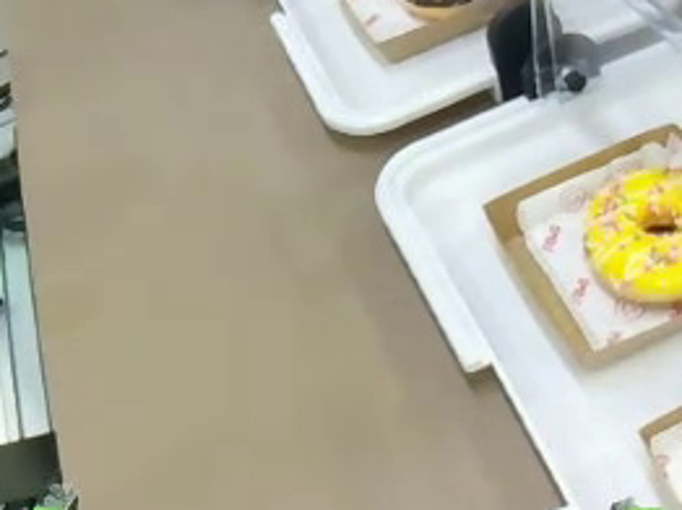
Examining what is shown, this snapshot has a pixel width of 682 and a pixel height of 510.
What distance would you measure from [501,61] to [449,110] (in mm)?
64

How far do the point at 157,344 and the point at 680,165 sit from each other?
360 mm

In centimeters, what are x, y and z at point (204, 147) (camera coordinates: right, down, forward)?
(-10.7, -8.5, 73.4)

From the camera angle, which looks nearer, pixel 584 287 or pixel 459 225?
pixel 584 287

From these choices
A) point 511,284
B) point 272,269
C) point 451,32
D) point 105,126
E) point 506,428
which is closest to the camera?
point 506,428

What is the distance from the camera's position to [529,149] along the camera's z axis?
0.623 meters

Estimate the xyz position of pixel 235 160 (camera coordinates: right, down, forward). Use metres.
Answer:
(-0.080, -0.072, 0.713)

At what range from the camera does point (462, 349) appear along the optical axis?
1.737 ft

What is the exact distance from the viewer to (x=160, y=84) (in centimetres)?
80.2

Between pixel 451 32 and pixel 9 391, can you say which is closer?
pixel 451 32

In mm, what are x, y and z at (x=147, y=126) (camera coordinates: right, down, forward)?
(-160, -107, 769)

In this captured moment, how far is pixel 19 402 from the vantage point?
811 millimetres

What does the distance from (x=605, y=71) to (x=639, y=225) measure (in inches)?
5.90

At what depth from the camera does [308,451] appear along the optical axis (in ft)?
1.780

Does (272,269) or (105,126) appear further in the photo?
(105,126)

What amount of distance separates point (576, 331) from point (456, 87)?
217 millimetres

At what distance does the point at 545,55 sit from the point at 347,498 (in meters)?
0.308

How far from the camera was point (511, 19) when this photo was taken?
62.3 centimetres

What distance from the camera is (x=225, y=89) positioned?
771 mm

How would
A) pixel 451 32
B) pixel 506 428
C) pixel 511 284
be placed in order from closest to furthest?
pixel 506 428, pixel 511 284, pixel 451 32

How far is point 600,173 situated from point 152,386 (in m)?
0.318

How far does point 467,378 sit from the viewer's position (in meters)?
0.546

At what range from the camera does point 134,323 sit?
63.7 centimetres
